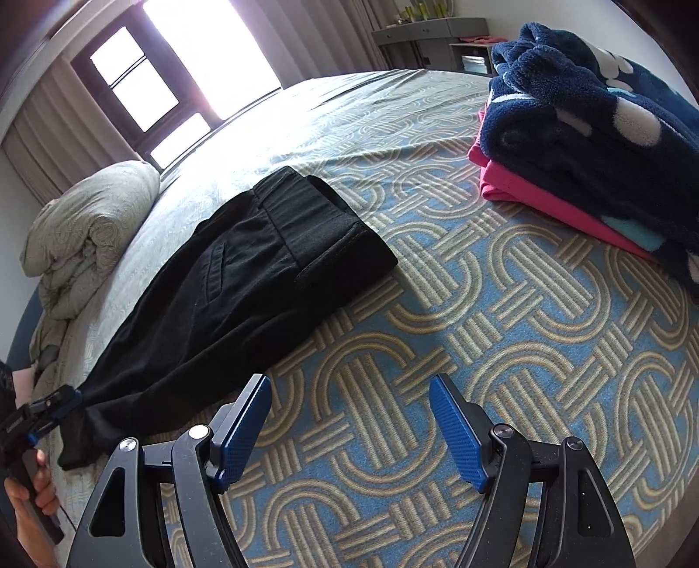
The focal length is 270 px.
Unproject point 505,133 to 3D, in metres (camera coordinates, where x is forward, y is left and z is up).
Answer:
(0.119, -0.093, 0.105)

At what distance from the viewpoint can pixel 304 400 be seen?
0.15 metres

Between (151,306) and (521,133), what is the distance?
0.39m

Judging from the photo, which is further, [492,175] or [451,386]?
[492,175]

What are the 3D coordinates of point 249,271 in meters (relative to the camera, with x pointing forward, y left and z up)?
(0.184, 0.073, 0.025)

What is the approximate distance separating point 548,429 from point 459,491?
1.96 inches

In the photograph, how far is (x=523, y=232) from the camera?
14.7 centimetres

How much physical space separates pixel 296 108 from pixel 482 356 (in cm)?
78.7

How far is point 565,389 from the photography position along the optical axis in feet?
0.31

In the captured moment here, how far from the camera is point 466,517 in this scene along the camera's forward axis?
8.4cm

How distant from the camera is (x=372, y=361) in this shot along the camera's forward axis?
14.7 centimetres

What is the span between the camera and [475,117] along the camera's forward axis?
24.9 centimetres

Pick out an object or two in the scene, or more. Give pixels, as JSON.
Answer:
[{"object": "grey cabinet", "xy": [432, 39]}, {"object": "rolled duvet", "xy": [88, 223]}, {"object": "window", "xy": [174, 74]}, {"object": "navy fleece", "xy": [586, 101]}]

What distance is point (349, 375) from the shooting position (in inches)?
5.83

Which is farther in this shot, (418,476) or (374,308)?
(374,308)

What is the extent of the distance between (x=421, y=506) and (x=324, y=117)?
1.913ft

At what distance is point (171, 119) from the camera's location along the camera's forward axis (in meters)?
1.44

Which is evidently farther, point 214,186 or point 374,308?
point 214,186
